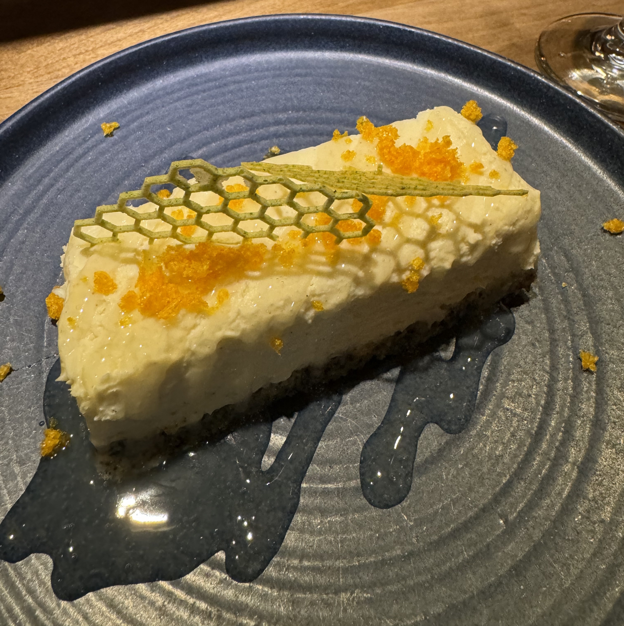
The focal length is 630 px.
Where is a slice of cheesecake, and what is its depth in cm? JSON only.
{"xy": [288, 283], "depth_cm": 14.0}
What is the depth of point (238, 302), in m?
0.137
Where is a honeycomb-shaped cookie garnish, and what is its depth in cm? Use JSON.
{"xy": [261, 203], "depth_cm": 13.1}
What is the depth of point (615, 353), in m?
0.163
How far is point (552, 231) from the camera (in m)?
0.181
